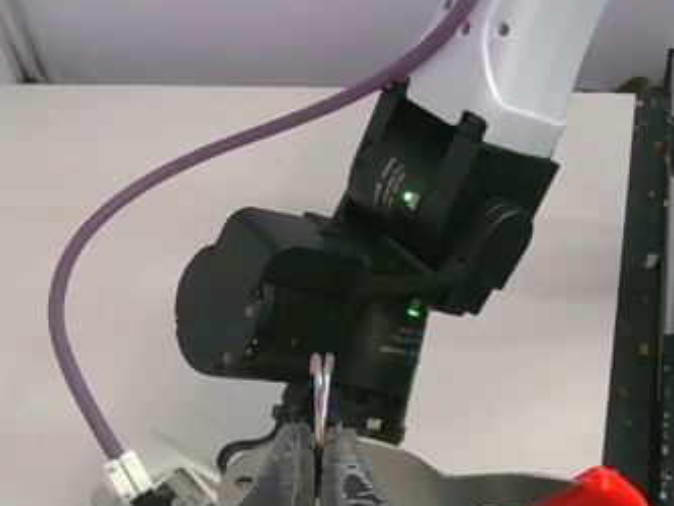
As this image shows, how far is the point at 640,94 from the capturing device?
0.831 m

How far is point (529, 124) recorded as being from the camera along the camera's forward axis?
0.364m

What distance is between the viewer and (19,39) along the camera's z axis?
3.424 ft

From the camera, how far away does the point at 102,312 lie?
0.707m

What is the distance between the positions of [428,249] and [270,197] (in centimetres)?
43.0

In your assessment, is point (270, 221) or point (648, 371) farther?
point (648, 371)

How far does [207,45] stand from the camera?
100.2 centimetres

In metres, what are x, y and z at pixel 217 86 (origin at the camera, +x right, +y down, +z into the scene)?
(-0.129, -0.177, 0.955)

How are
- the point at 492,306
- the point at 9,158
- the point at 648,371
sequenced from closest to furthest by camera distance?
the point at 648,371
the point at 492,306
the point at 9,158

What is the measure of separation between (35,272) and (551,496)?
26.41 inches

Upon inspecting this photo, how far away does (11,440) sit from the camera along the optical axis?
617 mm

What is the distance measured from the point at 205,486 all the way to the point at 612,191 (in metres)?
0.482

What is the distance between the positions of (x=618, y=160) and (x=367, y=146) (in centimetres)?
42.9

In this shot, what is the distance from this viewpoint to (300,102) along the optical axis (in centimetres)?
90.4

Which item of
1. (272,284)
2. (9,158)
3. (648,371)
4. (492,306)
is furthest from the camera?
(9,158)

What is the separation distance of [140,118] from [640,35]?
50.8 cm

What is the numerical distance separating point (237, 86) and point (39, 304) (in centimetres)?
40.3

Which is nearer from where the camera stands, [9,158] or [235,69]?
[9,158]

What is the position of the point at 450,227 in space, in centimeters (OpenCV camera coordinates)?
(4.7, -1.0, 36.8)

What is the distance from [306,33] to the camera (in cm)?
95.9

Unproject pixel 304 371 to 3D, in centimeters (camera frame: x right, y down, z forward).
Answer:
(-1.4, 5.0, 36.4)

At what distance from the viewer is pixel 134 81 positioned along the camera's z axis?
3.473ft

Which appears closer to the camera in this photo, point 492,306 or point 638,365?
point 638,365
